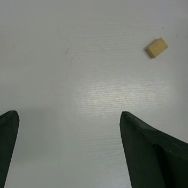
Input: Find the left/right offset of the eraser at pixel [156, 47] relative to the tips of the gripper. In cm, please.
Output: right by 15 centimeters
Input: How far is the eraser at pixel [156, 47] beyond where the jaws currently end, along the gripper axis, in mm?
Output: 208 millimeters
